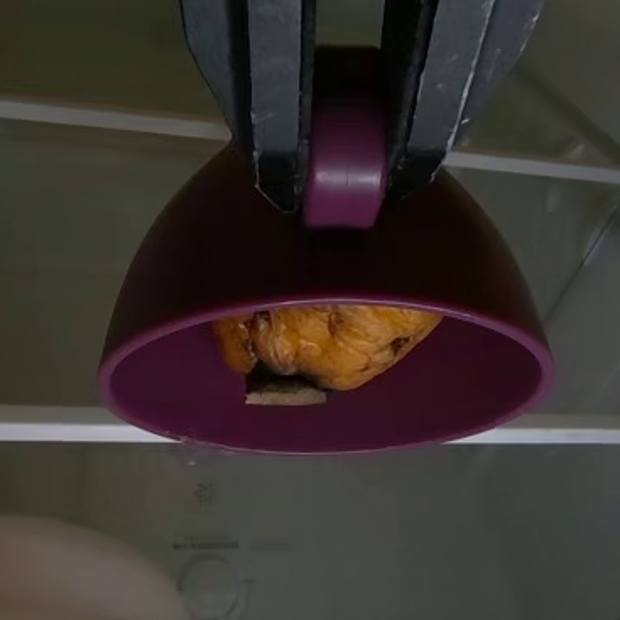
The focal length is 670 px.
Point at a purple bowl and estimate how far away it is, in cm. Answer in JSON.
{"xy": [321, 267], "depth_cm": 10.8}
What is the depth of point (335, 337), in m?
0.158
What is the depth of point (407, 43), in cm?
7.4
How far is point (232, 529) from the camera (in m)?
0.487
